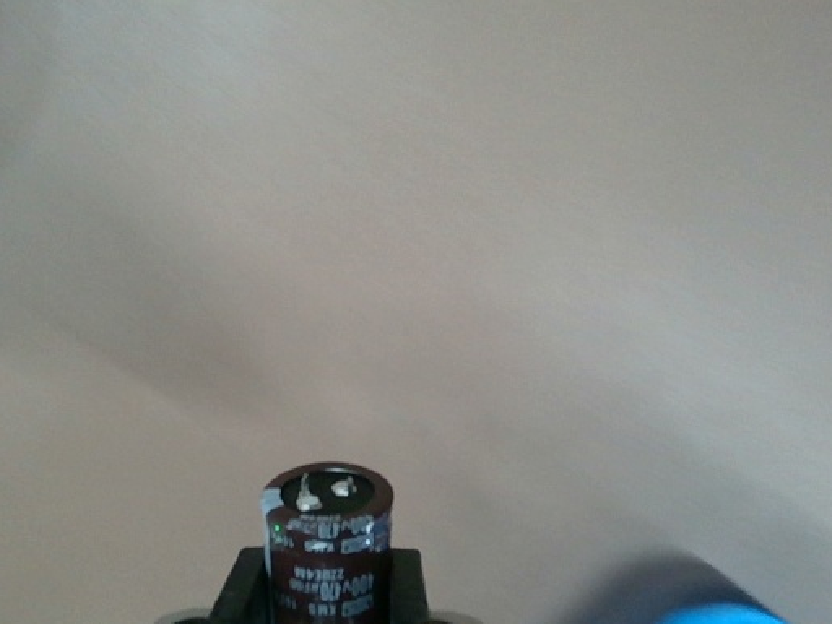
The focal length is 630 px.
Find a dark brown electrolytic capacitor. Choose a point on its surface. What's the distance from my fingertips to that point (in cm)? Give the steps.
Where the fingertips would meet: pixel (328, 607), depth ~ 16.4 cm
Dark brown electrolytic capacitor: pixel (327, 576), depth ~ 13.4 cm
Forward = object depth - fingertip depth = 13.4 - 16.4 = -3.0 cm
Right of the fingertips ~ 0.2 cm
Down from the fingertips ~ -1.8 cm
Distance = sqrt(forward**2 + right**2 + down**2) = sqrt((-3.0)**2 + 0.2**2 + (-1.8)**2) = 3.5 cm
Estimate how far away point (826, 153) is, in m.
0.239
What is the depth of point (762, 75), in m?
0.232
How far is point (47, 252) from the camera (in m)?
0.256
